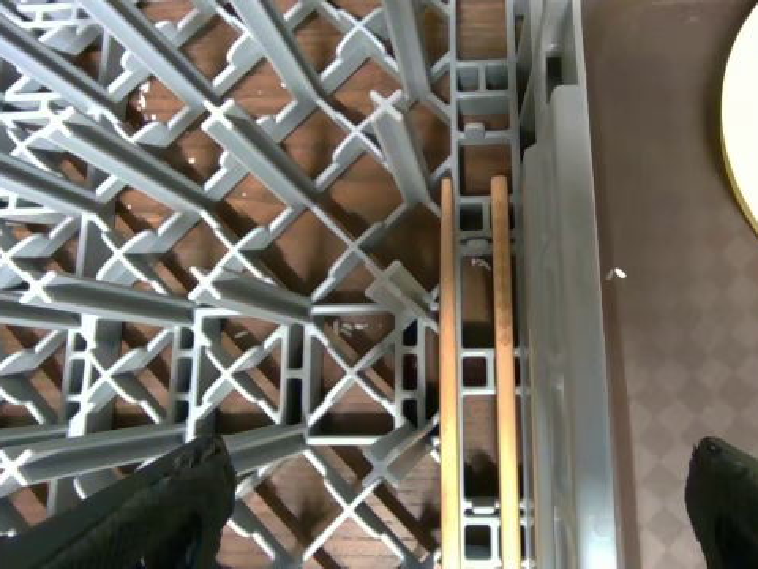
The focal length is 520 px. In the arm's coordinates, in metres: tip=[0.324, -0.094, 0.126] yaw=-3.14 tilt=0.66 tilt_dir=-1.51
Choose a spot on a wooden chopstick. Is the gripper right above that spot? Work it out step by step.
Wooden chopstick: at (501, 187)
Going straight down, the gripper lands at: (464, 424)
Error right in the image ≈ 0.015 m
Error up in the image ≈ 0.101 m
Image right, in the arm's axes = (cos(yaw), sin(yaw)) = (cos(-3.14), sin(-3.14)) = (-1.000, -0.002)
Image up, in the arm's axes = (-sin(yaw), cos(yaw)) = (0.002, -1.000)
Move = error right · image right + error up · image up = 0.015 · (-1.000, -0.002) + 0.101 · (0.002, -1.000) = (-0.015, -0.101) m
New position = tip + move = (0.324, -0.094) + (-0.015, -0.101) = (0.309, -0.195) m
Distance to move = √((-0.015)² + (-0.101)²) = 0.102 m
Lined up (within 0.02 m)? 0.102 ≥ 0.02, so no
